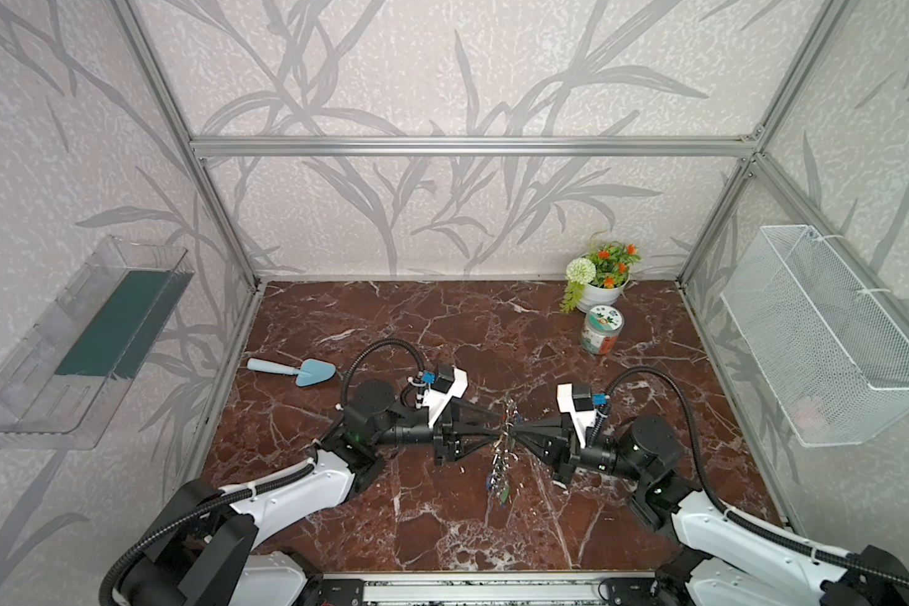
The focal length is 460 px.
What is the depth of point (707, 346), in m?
1.15
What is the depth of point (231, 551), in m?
0.42
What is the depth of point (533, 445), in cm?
70.3
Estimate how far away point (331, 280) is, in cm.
124.5
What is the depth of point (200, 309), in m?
1.05
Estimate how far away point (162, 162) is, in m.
0.91
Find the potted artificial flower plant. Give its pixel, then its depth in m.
(599, 277), 1.063 m
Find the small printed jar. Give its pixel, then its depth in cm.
(602, 324), 103.5 cm
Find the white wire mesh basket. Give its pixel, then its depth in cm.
(827, 378), 79.6 cm
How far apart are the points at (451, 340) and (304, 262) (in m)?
0.47
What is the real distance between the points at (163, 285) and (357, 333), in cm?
47.5
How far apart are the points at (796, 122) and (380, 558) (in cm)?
114.3
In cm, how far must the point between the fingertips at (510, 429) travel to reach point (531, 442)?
3.8
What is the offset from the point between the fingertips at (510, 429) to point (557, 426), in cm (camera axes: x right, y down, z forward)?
6.9, -1.1, -2.2
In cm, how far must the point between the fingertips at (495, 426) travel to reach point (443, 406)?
10.4
